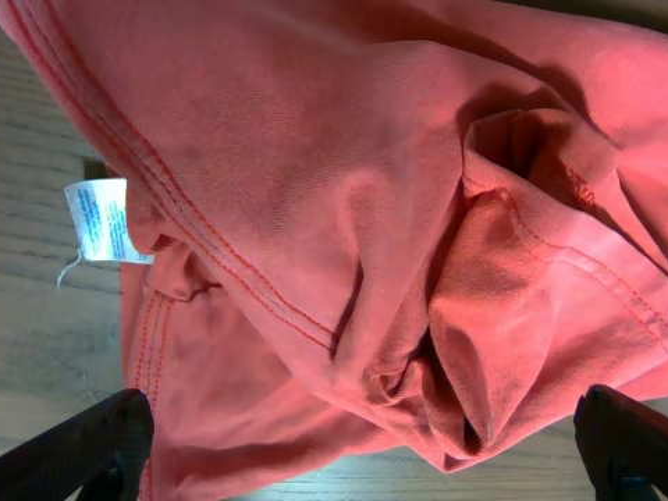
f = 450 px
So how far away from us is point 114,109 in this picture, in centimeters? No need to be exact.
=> That's 15 centimeters.
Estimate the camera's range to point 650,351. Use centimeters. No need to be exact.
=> That's 20 centimeters.
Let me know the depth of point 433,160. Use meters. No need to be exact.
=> 0.16 meters, roughly.
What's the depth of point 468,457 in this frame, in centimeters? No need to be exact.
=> 19 centimeters or so.
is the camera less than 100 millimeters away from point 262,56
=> No
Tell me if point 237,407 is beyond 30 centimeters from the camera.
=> No
